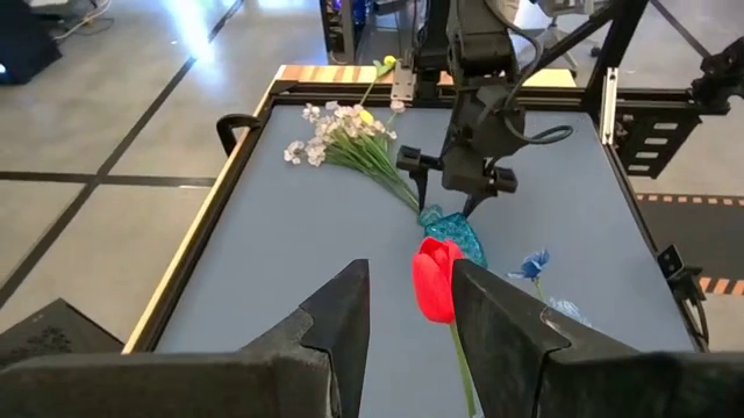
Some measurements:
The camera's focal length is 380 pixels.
To touch the red tulip seen at column 438, row 279, the robot must shift its gripper 2.3 centimetres right, 4.6 centimetres down and 8.0 centimetres forward.
